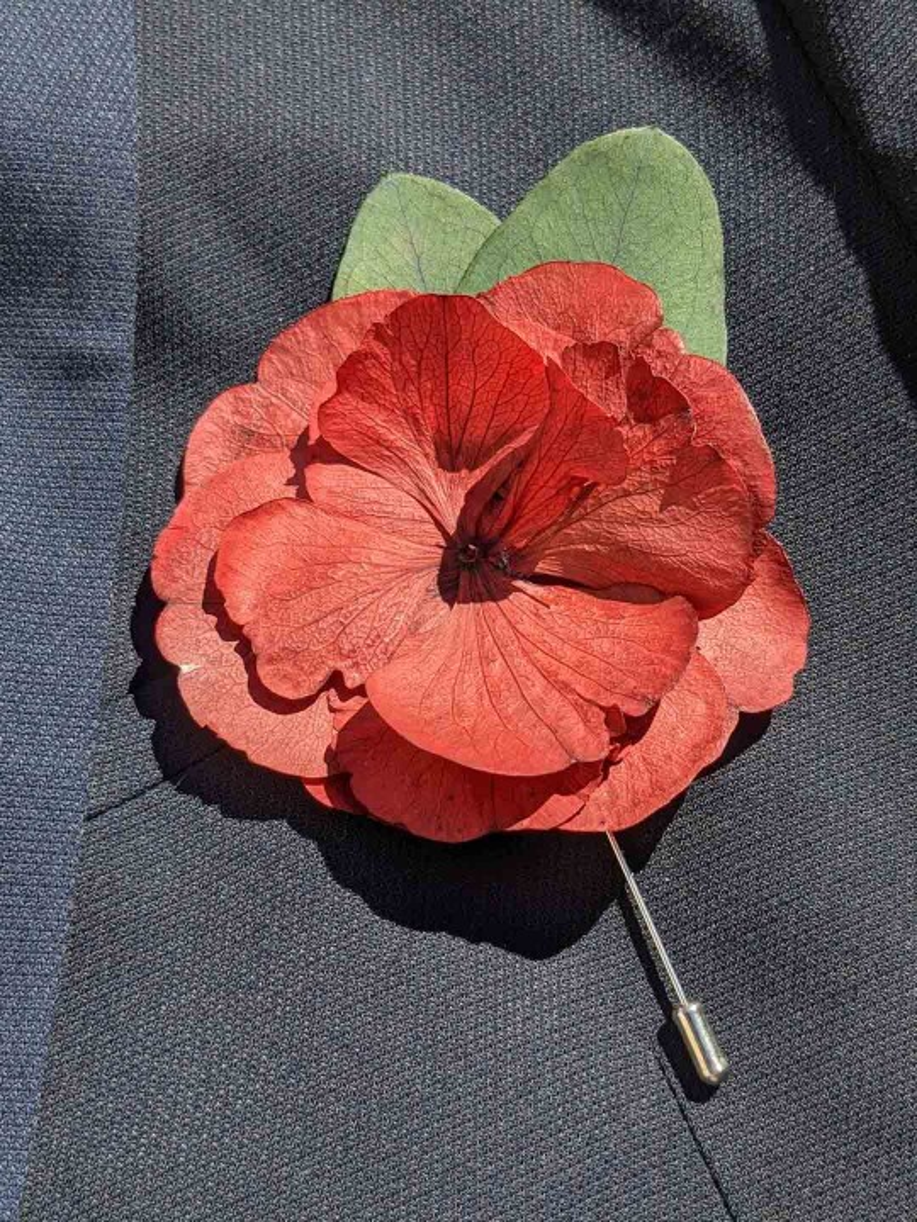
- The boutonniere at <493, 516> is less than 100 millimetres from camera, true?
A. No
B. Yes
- A.
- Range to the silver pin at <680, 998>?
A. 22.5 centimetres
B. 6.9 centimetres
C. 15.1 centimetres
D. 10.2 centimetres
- A.
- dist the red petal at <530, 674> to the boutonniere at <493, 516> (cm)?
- 2.1 centimetres
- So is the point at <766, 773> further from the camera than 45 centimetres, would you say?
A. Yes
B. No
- B.
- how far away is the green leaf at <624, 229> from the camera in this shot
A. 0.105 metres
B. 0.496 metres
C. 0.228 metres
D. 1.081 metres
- C.
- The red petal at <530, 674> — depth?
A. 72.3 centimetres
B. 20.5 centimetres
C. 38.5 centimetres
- B.
